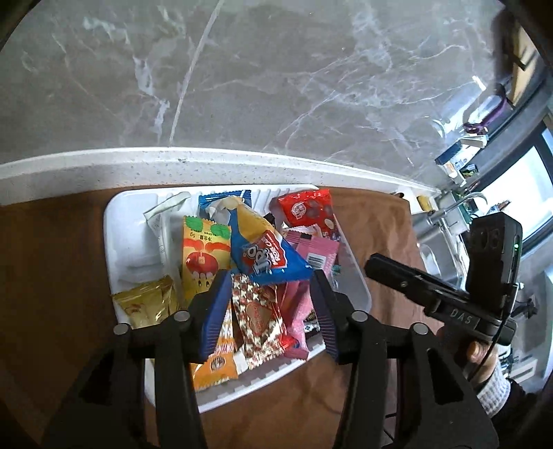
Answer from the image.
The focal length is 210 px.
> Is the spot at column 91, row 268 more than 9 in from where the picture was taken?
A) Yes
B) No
B
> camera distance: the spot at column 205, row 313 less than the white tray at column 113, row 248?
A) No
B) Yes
B
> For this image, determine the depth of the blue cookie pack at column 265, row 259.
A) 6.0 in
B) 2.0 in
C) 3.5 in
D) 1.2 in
A
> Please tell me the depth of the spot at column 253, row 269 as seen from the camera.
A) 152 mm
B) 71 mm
A
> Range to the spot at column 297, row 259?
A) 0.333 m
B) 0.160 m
B
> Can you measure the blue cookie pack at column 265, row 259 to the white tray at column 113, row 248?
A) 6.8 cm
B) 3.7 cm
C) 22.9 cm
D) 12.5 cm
D
